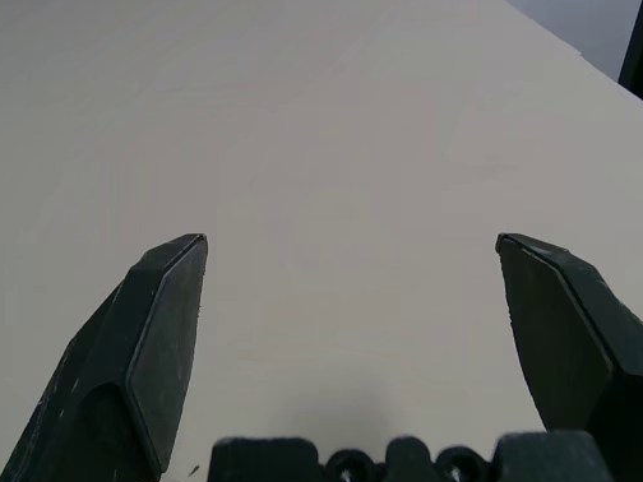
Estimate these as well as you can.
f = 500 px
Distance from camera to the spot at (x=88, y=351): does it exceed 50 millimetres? yes
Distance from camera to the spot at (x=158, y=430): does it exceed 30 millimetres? yes
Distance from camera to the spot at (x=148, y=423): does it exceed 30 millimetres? yes
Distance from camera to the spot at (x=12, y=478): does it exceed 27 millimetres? yes
